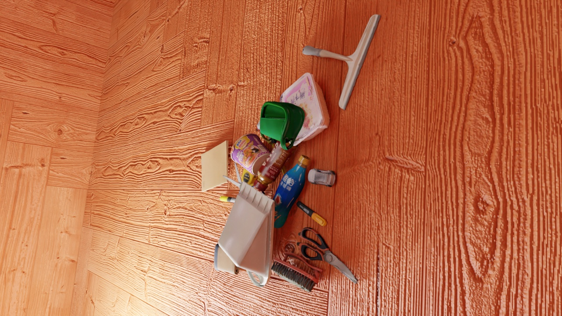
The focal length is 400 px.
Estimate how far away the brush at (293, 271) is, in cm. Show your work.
Opposite edges: (274, 258), (318, 281)
Real size parallel to the image plane ~ 12.9 cm
Size in the image = sqrt((318 - 274)**2 + (281 - 258)**2) = 50 px
Depth = focal length * real size / size in the image = 400 * 12.9 / 50 = 103.2 cm
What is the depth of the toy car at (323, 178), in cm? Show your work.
Opposite edges: (308, 174), (335, 179)
Real size parallel to the image plane ~ 7.3 cm
Size in the image = sqrt((335 - 308)**2 + (179 - 174)**2) = 27 px
Depth = focal length * real size / size in the image = 400 * 7.3 / 27 = 108.1 cm
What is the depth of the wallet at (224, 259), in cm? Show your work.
Opposite edges: (215, 246), (237, 273)
Real size parallel to the image plane ~ 11.6 cm
Size in the image = sqrt((237 - 215)**2 + (273 - 246)**2) = 35 px
Depth = focal length * real size / size in the image = 400 * 11.6 / 35 = 132.6 cm
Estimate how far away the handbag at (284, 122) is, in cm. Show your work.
Opposite edges: (283, 102), (283, 149)
Real size parallel to the image plane ~ 12.9 cm
Size in the image = 149 - 102 = 47 px
Depth = focal length * real size / size in the image = 400 * 12.9 / 47 = 109.8 cm
